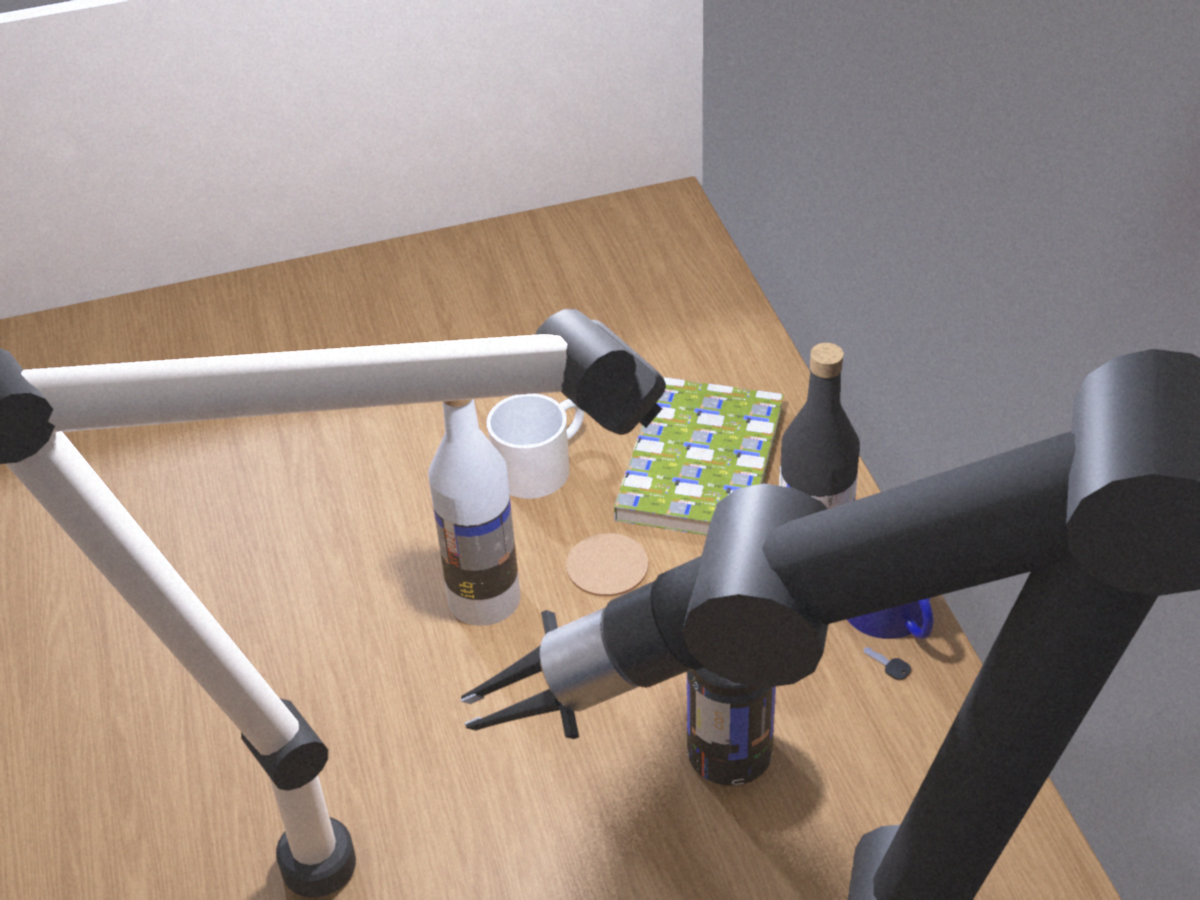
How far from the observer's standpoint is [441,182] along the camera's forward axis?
7.184 ft

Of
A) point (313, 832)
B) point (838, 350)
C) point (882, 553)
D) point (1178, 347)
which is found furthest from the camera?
point (1178, 347)

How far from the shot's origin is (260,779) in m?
1.617

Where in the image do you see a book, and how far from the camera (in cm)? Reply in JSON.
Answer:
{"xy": [697, 454], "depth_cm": 187.9}

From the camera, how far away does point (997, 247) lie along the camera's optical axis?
3.216 metres

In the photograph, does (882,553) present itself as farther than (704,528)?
No

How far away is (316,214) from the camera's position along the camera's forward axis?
85.34 inches

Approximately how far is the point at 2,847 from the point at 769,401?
3.058 feet

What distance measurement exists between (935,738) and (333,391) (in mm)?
778

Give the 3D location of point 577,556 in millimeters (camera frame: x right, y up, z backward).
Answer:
(-24, -113, -1802)

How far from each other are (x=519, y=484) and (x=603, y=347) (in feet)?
2.360

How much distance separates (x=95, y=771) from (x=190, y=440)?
1.508 ft

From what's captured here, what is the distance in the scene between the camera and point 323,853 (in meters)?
1.503

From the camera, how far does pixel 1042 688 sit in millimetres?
1071

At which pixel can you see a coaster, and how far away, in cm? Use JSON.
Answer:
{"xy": [607, 564], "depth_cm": 179.2}

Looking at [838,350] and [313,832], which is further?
[838,350]

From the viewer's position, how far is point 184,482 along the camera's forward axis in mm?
1912

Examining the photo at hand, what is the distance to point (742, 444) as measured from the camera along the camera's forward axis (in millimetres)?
1888

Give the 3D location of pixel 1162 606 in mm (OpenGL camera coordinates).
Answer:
(851, -237, -2569)
